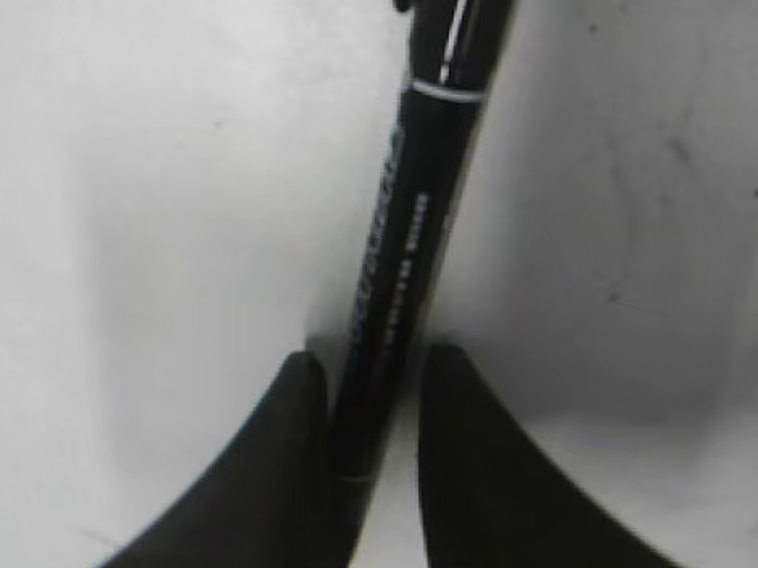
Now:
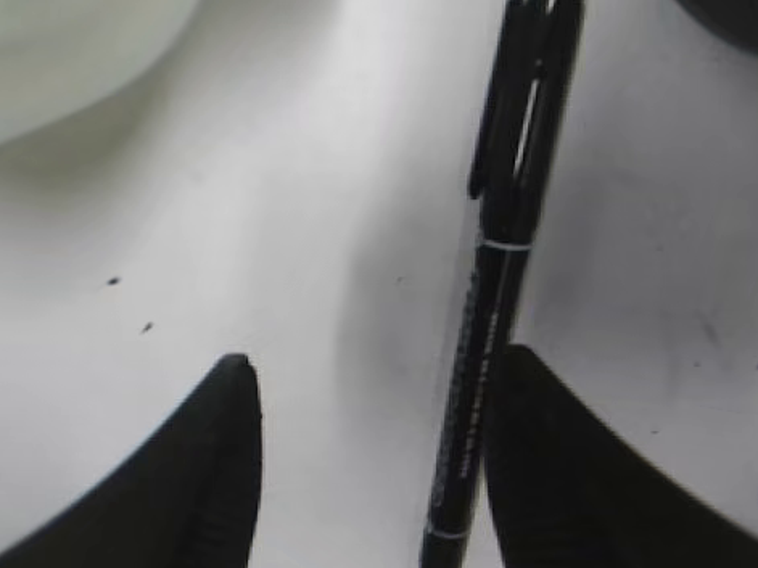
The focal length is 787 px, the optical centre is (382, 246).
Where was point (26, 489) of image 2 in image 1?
out of view
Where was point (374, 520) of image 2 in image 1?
hidden
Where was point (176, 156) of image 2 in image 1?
out of view
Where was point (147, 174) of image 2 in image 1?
out of view
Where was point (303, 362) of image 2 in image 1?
[111, 260]
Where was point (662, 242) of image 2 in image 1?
[598, 14]
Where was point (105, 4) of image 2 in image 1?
out of view
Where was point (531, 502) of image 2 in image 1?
on the gripper
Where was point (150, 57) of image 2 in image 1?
out of view
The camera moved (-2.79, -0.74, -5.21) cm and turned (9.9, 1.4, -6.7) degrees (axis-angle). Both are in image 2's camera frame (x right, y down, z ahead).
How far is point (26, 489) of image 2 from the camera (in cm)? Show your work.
Match in image 1: out of view, so can't triangulate
Depth ~ 18.5 cm
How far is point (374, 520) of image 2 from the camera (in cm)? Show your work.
Match in image 1: hidden, so can't triangulate
Depth ~ 17.4 cm
